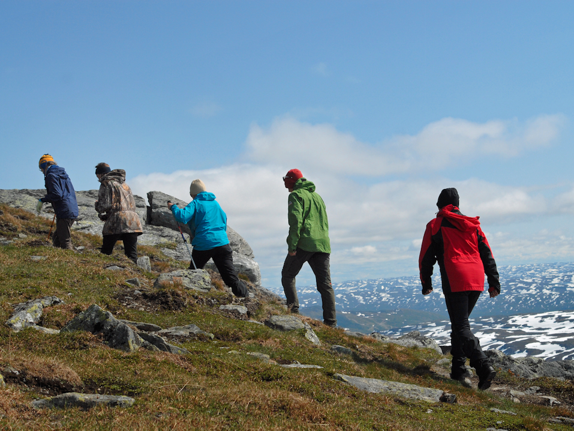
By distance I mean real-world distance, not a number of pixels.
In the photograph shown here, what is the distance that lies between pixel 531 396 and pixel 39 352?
10103 millimetres

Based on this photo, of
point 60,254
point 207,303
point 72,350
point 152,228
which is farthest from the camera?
point 152,228

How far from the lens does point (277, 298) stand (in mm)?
22045

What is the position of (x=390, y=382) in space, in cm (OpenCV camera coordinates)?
(201, 324, 825)

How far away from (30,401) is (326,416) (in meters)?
3.33

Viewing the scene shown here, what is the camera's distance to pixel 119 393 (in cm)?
545

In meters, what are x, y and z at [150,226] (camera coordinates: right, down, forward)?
(-9.95, 0.82, 31.66)

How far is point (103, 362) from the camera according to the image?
6.50 m

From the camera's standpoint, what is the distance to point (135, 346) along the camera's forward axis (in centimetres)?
755

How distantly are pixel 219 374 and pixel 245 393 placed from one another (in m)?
1.20

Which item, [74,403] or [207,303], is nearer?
[74,403]

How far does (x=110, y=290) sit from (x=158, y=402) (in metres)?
7.77

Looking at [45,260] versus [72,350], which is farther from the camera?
[45,260]

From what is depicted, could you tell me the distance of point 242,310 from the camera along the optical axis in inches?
495

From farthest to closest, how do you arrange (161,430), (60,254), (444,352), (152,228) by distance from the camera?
1. (152,228)
2. (444,352)
3. (60,254)
4. (161,430)

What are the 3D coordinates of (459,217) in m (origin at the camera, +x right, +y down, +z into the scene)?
(3.87, 0.04, 9.47)

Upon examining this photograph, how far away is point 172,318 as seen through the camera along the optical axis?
1078 cm

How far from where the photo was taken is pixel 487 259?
9.77 meters

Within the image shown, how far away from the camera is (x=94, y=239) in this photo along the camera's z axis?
22501 millimetres

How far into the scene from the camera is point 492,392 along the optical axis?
9676 mm

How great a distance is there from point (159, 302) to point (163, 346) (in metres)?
4.00

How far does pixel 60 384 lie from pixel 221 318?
234 inches
